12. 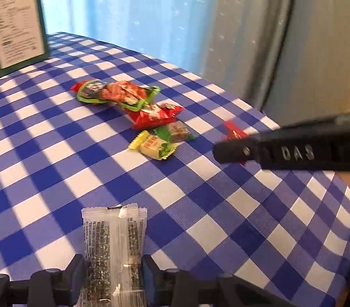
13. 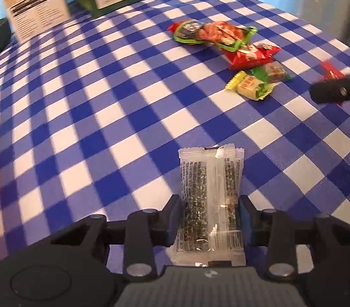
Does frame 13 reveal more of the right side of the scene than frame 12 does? no
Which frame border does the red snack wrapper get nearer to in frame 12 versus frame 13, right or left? left
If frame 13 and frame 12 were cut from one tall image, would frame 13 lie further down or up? down
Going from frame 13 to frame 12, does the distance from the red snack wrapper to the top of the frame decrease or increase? increase
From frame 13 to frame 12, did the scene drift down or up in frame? down
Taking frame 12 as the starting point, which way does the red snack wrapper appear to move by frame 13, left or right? right
